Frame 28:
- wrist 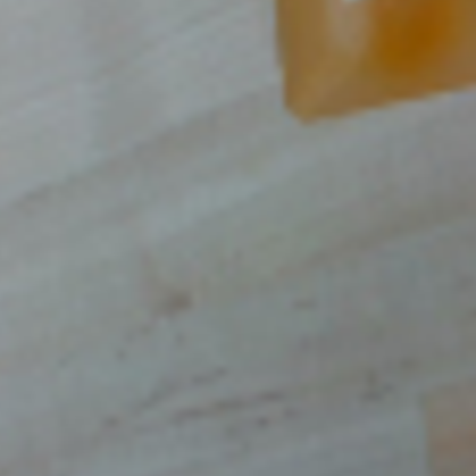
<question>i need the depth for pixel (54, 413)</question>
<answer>25.2 cm</answer>
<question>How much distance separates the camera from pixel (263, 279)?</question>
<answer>23.8 cm</answer>
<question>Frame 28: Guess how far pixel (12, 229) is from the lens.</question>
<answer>23.0 cm</answer>
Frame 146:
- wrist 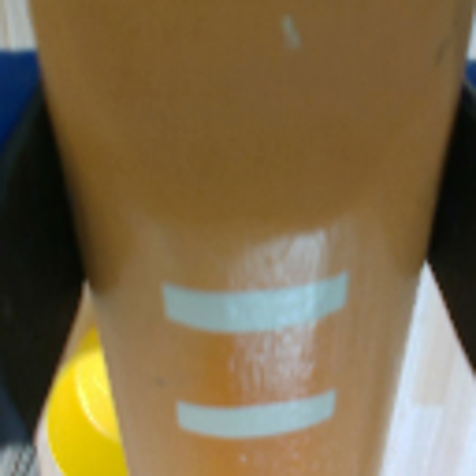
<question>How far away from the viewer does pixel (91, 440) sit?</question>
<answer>42.9 cm</answer>
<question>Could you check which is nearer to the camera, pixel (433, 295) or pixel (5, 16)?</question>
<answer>pixel (5, 16)</answer>
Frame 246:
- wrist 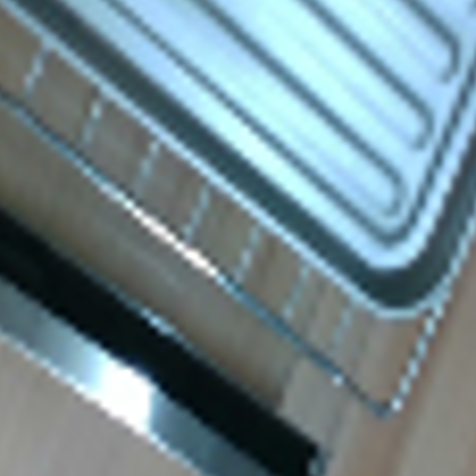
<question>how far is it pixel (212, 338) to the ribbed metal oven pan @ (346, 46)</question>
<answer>13.7 cm</answer>
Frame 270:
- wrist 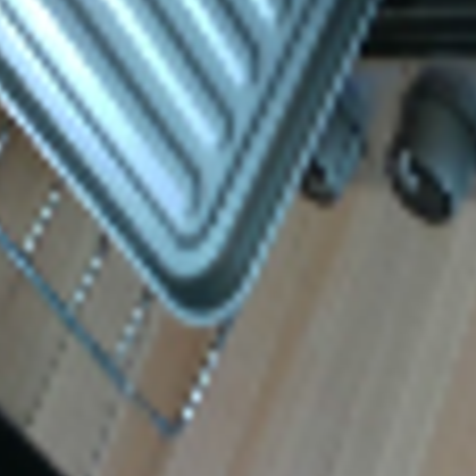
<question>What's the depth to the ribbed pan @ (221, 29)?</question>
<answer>38.5 cm</answer>
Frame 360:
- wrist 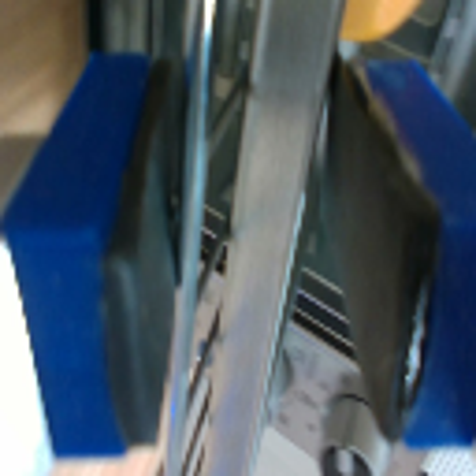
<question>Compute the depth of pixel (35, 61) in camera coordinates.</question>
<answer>20.5 cm</answer>
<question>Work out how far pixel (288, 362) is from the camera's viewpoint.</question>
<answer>26.7 cm</answer>
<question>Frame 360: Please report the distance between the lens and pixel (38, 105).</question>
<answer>21.3 cm</answer>
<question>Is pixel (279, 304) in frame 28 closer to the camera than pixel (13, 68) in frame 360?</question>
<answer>nope</answer>
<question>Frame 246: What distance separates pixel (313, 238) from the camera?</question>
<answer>38.3 cm</answer>
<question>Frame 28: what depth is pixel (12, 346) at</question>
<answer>24.3 cm</answer>
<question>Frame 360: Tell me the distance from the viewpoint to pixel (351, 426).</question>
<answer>25.0 cm</answer>
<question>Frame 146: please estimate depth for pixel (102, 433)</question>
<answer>43.7 cm</answer>
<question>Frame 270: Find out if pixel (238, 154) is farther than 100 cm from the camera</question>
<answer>nope</answer>
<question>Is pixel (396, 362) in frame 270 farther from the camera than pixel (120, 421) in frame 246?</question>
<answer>yep</answer>
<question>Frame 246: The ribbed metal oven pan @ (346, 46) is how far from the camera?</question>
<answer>38.4 cm</answer>
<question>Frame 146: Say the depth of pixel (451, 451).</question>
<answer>45.8 cm</answer>
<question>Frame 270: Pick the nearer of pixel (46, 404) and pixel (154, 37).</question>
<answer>pixel (154, 37)</answer>
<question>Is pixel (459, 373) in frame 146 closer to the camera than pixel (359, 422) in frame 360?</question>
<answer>nope</answer>
